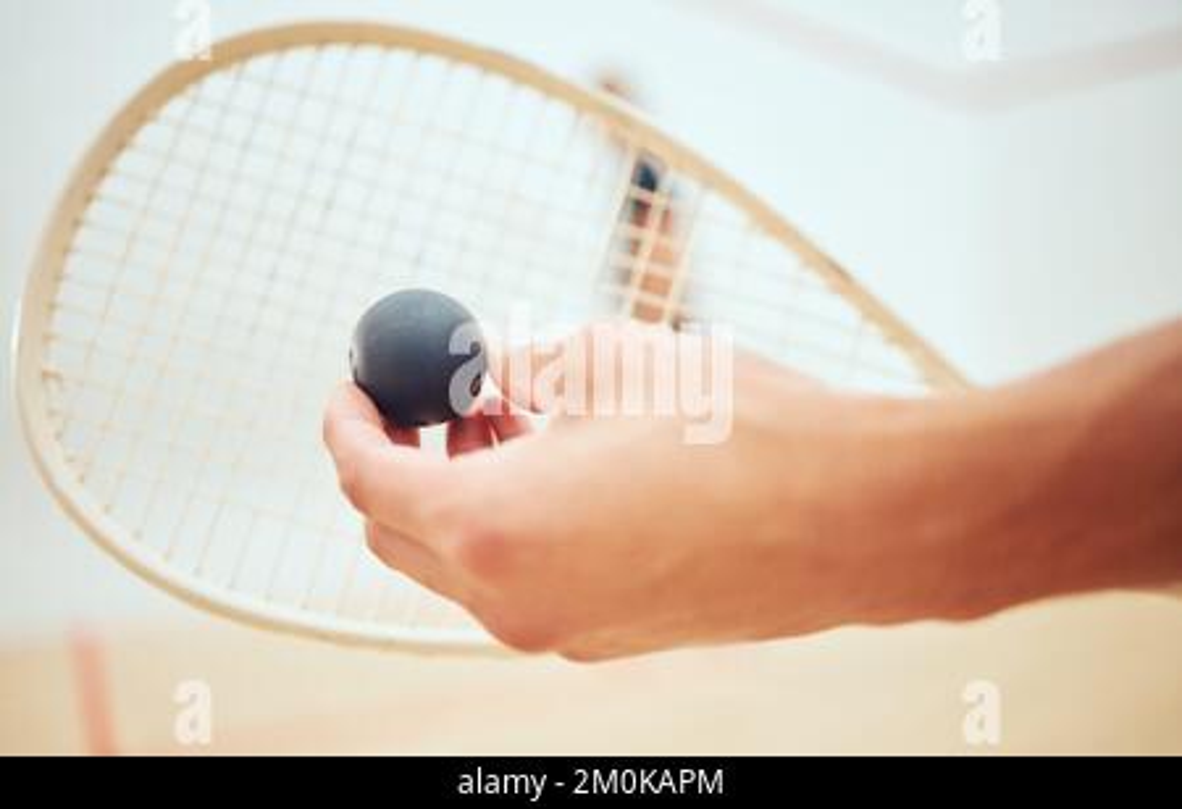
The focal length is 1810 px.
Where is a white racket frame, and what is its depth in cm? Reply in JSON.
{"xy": [392, 40], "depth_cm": 61.1}
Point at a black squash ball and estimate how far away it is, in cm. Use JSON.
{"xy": [418, 358], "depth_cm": 53.0}
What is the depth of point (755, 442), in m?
0.395
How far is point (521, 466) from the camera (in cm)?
40.0
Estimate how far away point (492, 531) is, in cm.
39.5
